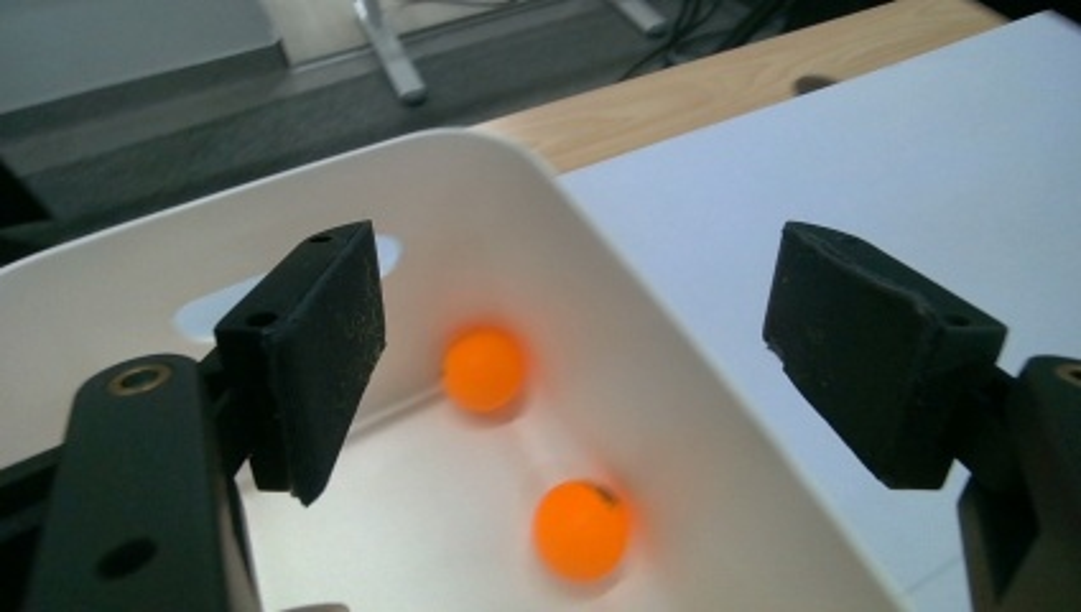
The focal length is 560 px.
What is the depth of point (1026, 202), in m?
0.386
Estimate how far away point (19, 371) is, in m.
0.164
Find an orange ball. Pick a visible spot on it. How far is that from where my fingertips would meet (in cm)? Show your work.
Where the fingertips would meet: pixel (564, 282), depth ≈ 10.8 cm
Orange ball: pixel (580, 516), depth ≈ 23.6 cm
Forward = object depth - fingertip depth = 23.6 - 10.8 = 12.8 cm
Right of the fingertips ≈ 1.2 cm
Down from the fingertips ≈ 9.4 cm
Distance = sqrt(forward^2 + right^2 + down^2) = sqrt(12.8^2 + 1.2^2 + 9.4^2) = 15.9 cm
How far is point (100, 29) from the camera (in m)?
1.382
